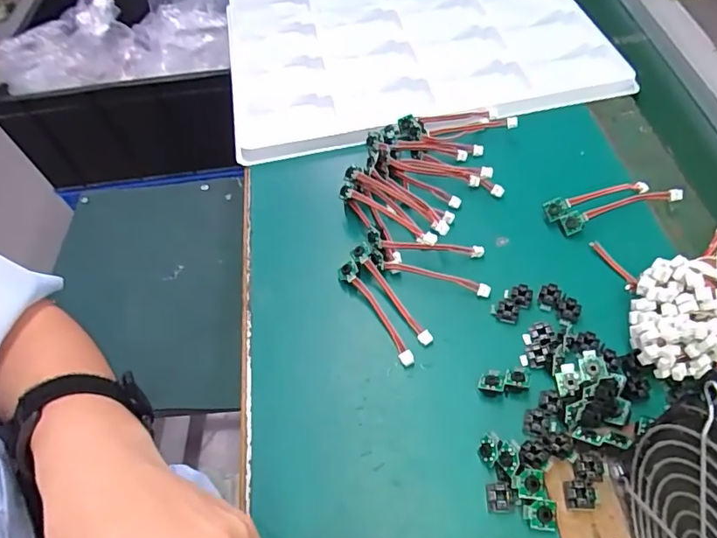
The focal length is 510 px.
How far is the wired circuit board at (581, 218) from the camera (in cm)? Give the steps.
Opposite edges: (559, 227), (681, 188)
True size ~ 9.4 cm
Size in pixels = sqrt((681 - 559)**2 + (227 - 188)**2) = 128 px
Depth = focal length * true size / size in pixels = 510 * 9.4 / 128 = 37.5 cm
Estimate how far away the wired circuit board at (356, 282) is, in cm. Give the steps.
Opposite edges: (343, 264), (408, 367)
True size ~ 8.2 cm
Size in pixels = sqrt((408 - 343)**2 + (367 - 264)**2) = 122 px
Depth = focal length * true size / size in pixels = 510 * 8.2 / 122 = 34.3 cm
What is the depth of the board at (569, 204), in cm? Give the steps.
Opposite edges: (543, 215), (643, 182)
True size ~ 7.9 cm
Size in pixels = sqrt((643 - 543)**2 + (215 - 182)**2) = 105 px
Depth = focal length * true size / size in pixels = 510 * 7.9 / 105 = 38.4 cm
